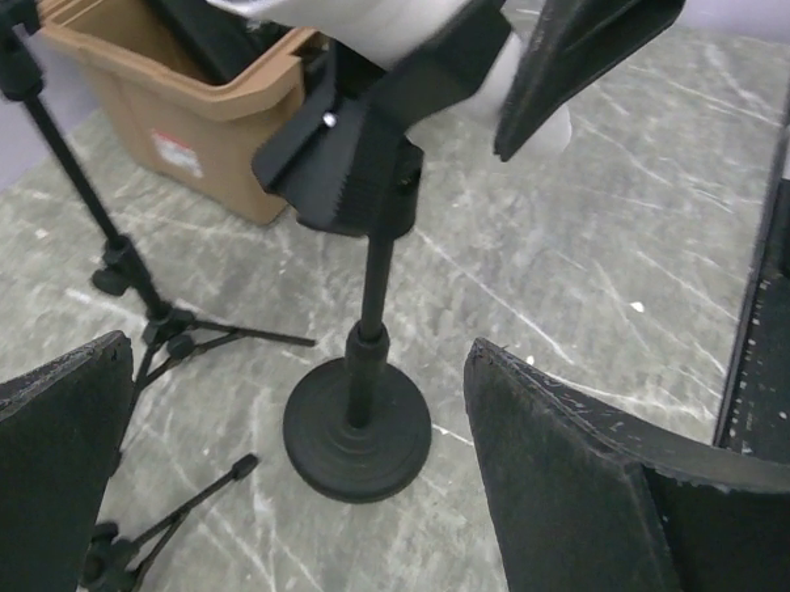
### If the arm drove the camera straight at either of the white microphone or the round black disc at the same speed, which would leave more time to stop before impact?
the round black disc

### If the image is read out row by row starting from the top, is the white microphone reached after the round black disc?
no

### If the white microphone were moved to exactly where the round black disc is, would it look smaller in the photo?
yes

